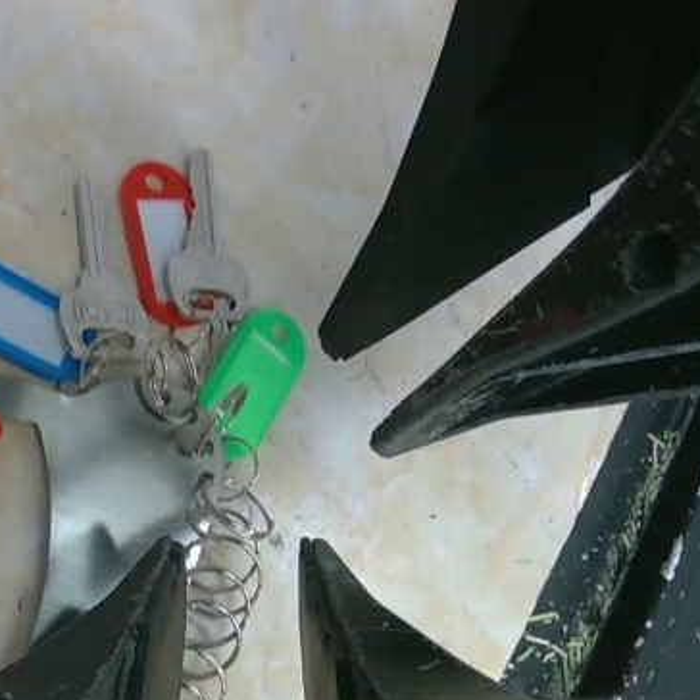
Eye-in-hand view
- If this photo were mirrored top-to-bottom, would the red tag at x=154, y=193 appear on the left or right of the green tag at x=264, y=356?
- left
- To keep the red tag at x=154, y=193 in view, which half of the photo should you cover, the left or right?
- right
